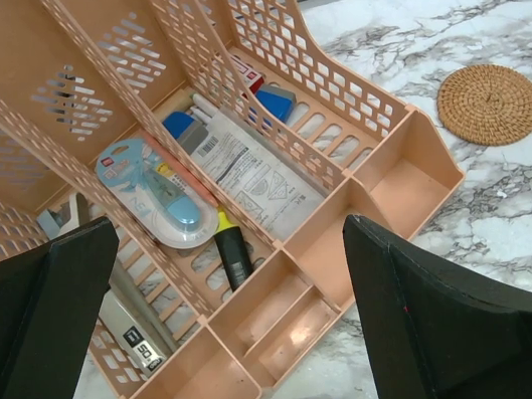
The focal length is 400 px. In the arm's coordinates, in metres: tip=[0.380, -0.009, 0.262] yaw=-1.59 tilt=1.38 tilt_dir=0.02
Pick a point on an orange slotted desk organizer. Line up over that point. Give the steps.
Orange slotted desk organizer: pixel (140, 14)
Spot straight below the gripper: (289, 310)
Error right in the image ≈ -0.120 m
Error up in the image ≈ 0.271 m
Image right, in the arm's axes = (cos(yaw), sin(yaw)) = (cos(-1.59), sin(-1.59)) = (-0.019, -1.000)
Image up, in the arm's axes = (-sin(yaw), cos(yaw)) = (1.000, -0.019)
Move = error right · image right + error up · image up = -0.120 · (-0.019, -1.000) + 0.271 · (1.000, -0.019) = (0.273, 0.115) m
Goal = tip + move = (0.380, -0.009) + (0.273, 0.115) = (0.653, 0.106) m
Length of the move = √(0.273² + 0.115²) = 0.296 m
Lined up before the move (within 0.02 m)? 0.296 ≥ 0.02, so no
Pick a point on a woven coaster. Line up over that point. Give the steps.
Woven coaster: pixel (489, 105)
Spot straight below the gripper: (289, 310)
Error right in the image ≈ 0.216 m
Error up in the image ≈ 0.199 m
Image right, in the arm's axes = (cos(yaw), sin(yaw)) = (cos(-1.59), sin(-1.59)) = (-0.019, -1.000)
Image up, in the arm's axes = (-sin(yaw), cos(yaw)) = (1.000, -0.019)
Move = error right · image right + error up · image up = 0.216 · (-0.019, -1.000) + 0.199 · (1.000, -0.019) = (0.195, -0.220) m
Goal = tip + move = (0.380, -0.009) + (0.195, -0.220) = (0.575, -0.229) m
Length of the move = √(0.195² + (-0.220)²) = 0.294 m
Lined up before the move (within 0.02 m)? 0.294 ≥ 0.02, so no
